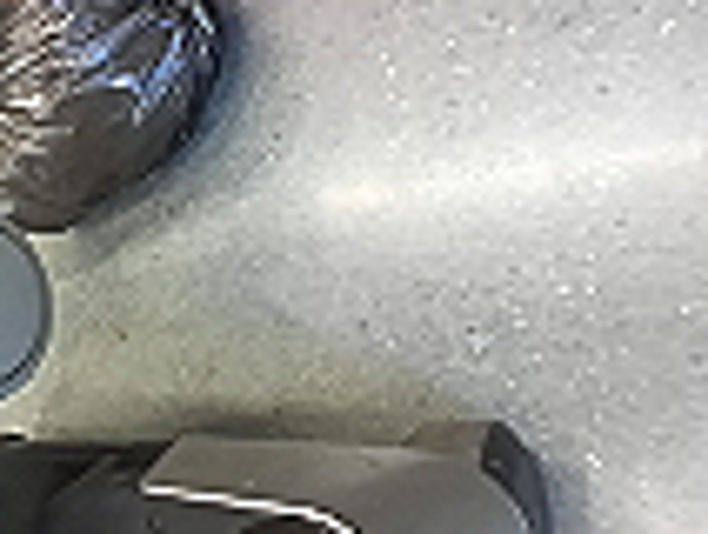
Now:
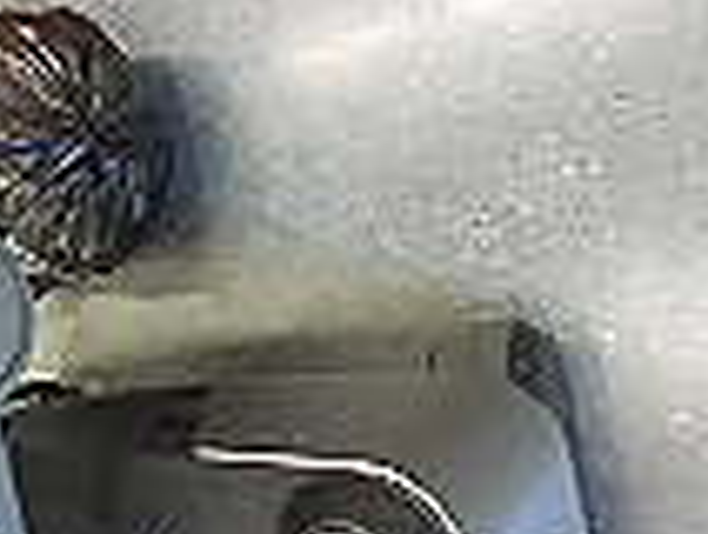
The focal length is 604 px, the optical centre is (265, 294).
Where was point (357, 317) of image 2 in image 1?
[342, 409]
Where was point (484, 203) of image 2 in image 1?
[478, 310]
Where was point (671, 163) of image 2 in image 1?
[664, 292]
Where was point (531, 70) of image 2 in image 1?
[534, 190]
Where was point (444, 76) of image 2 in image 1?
[452, 188]
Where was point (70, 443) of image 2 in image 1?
[19, 482]
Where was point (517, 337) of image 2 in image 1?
[493, 436]
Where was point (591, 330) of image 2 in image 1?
[576, 452]
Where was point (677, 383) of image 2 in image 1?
[664, 522]
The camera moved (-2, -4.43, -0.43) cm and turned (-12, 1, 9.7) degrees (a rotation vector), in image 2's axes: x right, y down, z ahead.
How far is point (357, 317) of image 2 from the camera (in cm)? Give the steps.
In image 1: (342, 409)
Lens distortion: small
Without the rotation = (342, 409) rotated by (12, -1, -9.7) degrees = (338, 268)
Disparity in y = 268 − 317 = -49 px
Pixels from centre = 268 − 294 = -26 px
Depth = (focal length × move down − pixels from centre × move ahead) / disparity = (604 × (-4.43) − (-26) × (-0.43)) / (-49) = (-2675.72 − 11.18) / (-49) = -2686.9 / (-49) = 54.8 cm
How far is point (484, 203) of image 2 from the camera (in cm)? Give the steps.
In image 1: (478, 310)
Lens distortion: small
Without the rotation = (478, 310) rotated by (12, -1, -9.7) degrees = (460, 147)
Disparity in y = 147 − 203 = -56 px
Pixels from centre = 147 − 294 = -147 px
Depth = (focal length × move down − pixels from centre × move ahead) / disparity = (604 × (-4.43) − (-147) × (-0.43)) / (-56) = (-2675.72 − 63.21) / (-56) = -2738.93 / (-56) = 48.9 cm
